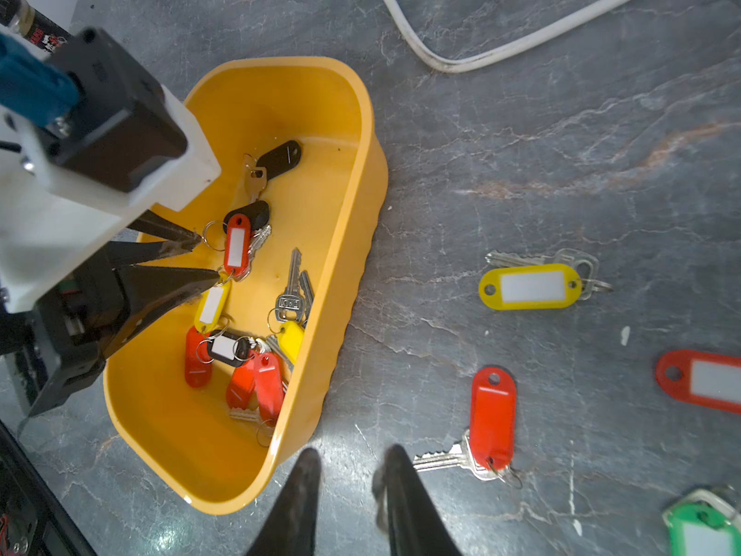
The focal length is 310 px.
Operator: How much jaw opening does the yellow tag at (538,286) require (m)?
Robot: 0.022 m
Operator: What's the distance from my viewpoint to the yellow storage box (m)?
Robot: 0.222 m
